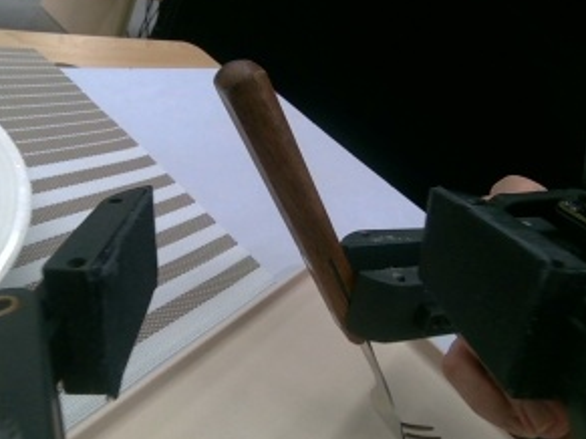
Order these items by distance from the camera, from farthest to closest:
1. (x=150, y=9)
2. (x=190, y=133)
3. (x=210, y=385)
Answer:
1. (x=150, y=9)
2. (x=190, y=133)
3. (x=210, y=385)

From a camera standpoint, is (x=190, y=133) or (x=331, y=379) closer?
(x=331, y=379)

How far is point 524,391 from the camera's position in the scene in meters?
0.081

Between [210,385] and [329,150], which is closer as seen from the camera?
[210,385]

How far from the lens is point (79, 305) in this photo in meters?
0.069

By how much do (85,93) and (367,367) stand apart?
306mm

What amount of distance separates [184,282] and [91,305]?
0.193 m

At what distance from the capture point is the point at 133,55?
493 millimetres

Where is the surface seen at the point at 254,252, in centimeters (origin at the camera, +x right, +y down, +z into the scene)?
(-2.8, 2.4, 31.3)

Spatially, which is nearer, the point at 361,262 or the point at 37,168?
the point at 361,262

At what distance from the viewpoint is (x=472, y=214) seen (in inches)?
3.62

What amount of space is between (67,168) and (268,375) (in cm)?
18.5

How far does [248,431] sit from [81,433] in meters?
0.078

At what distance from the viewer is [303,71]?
1.247 metres

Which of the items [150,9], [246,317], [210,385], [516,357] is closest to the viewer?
[516,357]

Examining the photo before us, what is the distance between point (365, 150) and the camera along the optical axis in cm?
120.2

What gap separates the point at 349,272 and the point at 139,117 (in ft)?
0.979

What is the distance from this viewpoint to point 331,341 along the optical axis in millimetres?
283

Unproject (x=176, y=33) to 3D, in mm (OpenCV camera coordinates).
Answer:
(-406, -648, 1470)

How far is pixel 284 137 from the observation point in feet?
0.338

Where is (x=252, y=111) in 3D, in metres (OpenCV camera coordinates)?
(-0.009, -0.024, 0.098)

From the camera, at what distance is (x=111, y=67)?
44.4cm

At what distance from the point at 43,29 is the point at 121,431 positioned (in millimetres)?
2181
